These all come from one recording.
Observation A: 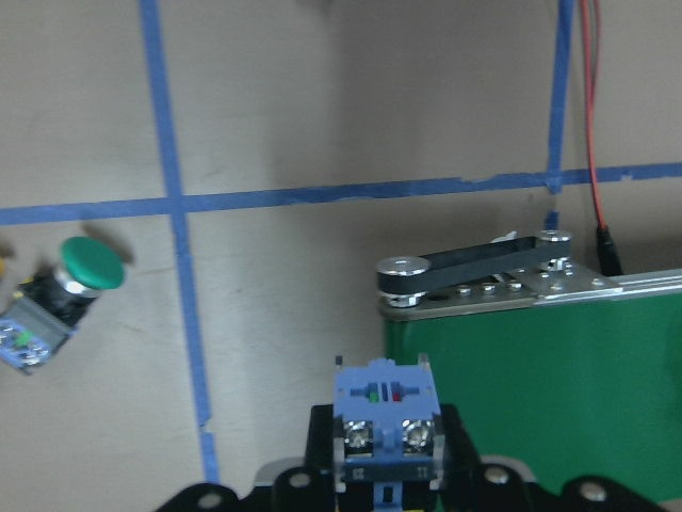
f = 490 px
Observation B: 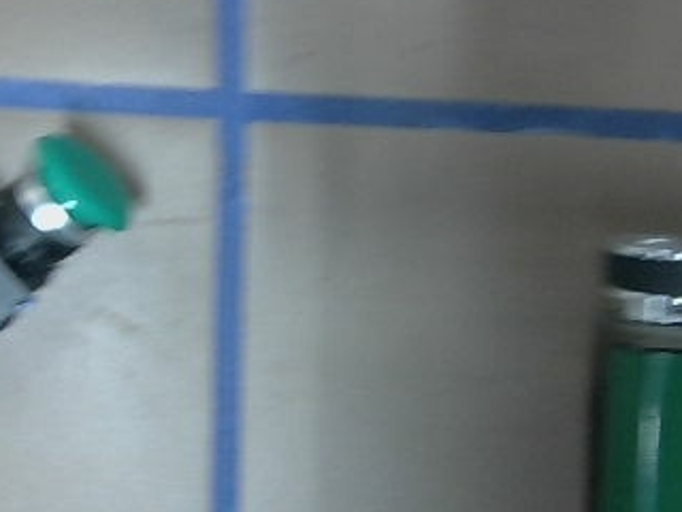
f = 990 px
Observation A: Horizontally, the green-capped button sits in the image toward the left.
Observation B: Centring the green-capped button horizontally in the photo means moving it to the right.
